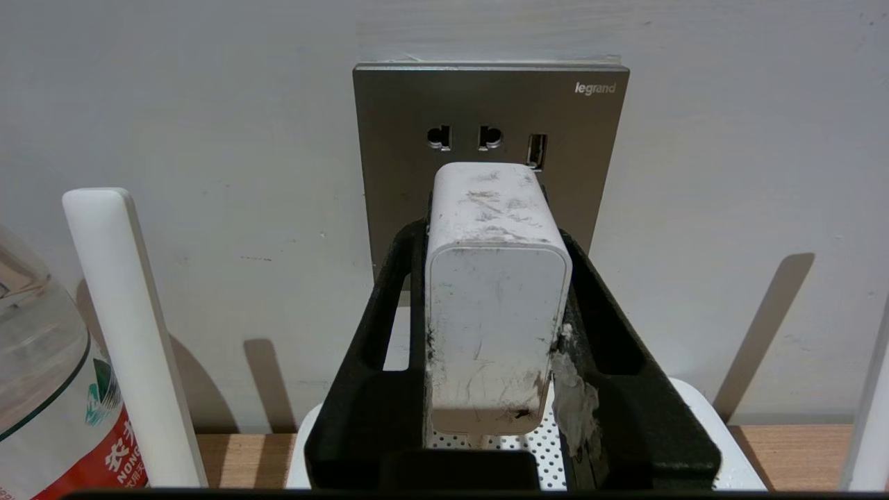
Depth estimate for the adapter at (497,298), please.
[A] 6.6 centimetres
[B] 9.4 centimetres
[B]
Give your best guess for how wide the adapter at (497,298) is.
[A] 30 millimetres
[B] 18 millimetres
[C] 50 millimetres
[A]
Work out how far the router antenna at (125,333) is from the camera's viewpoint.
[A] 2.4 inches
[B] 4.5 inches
[B]
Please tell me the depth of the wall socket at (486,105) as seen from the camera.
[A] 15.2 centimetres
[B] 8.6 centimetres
[A]
